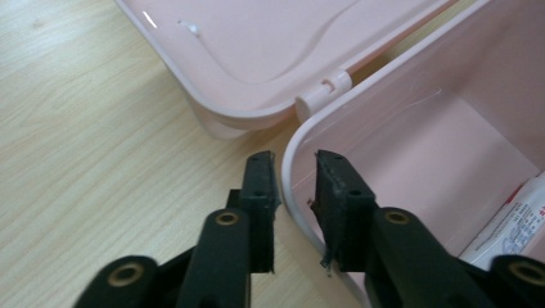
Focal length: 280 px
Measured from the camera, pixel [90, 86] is 8.8 inches away.
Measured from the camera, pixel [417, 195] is 8.3 inches away.
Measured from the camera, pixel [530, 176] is 8.8 inches away.
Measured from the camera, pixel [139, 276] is 2.3 inches away.
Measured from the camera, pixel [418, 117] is 9.1 inches away.
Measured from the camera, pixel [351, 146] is 8.5 inches away.
